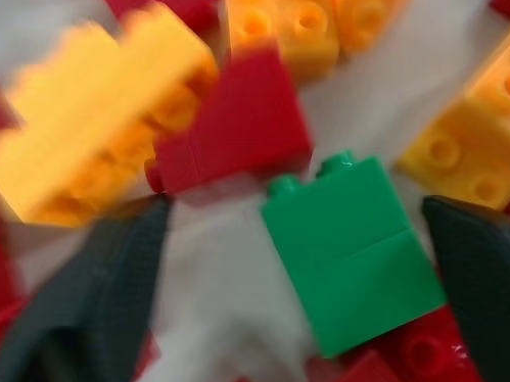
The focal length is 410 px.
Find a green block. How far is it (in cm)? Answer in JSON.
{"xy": [361, 271], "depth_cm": 9.0}
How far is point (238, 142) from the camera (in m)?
0.10
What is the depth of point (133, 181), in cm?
11.1
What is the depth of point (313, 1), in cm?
10.9
